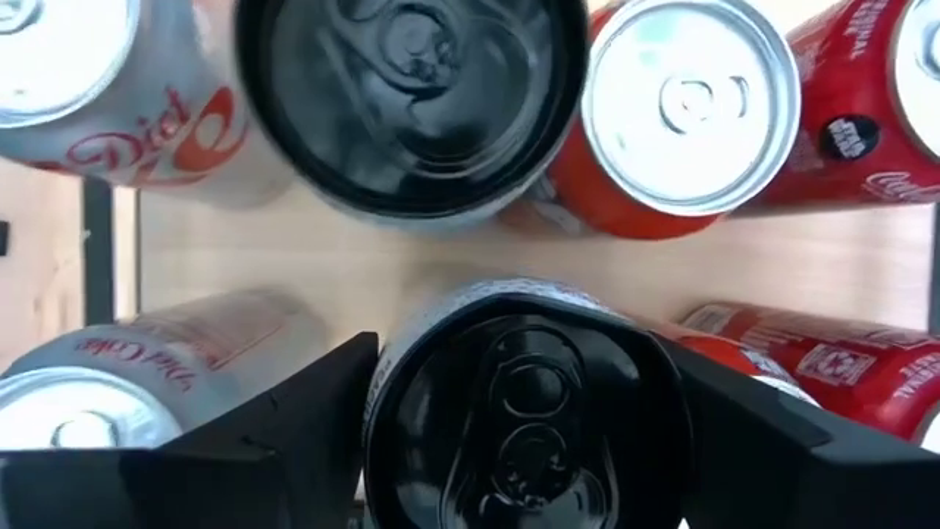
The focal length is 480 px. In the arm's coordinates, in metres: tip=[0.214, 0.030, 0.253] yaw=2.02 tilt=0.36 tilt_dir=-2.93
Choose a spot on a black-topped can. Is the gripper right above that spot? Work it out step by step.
Black-topped can: at (505, 419)
Where the gripper would land: (512, 348)
Error right in the picture ≈ -0.007 m
Error up in the picture ≈ -0.005 m
Picture right, in the arm's axes = (cos(yaw), sin(yaw)) = (cos(2.02), sin(2.02)) = (-0.434, 0.901)
Picture up, in the arm's axes = (-sin(yaw), cos(yaw)) = (-0.901, -0.434)
Move = error right × picture right + error up × picture up = -0.007 × (-0.434, 0.901) + (-0.005) × (-0.901, -0.434) = (0.008, -0.004) m
Target = tip + move = (0.214, 0.030) + (0.008, -0.004) = (0.222, 0.026) m
Distance to move = √(0.008² + (-0.004)²) = 0.009 m
Lined up (within 0.02 m)? 0.009 < 0.02, so yes
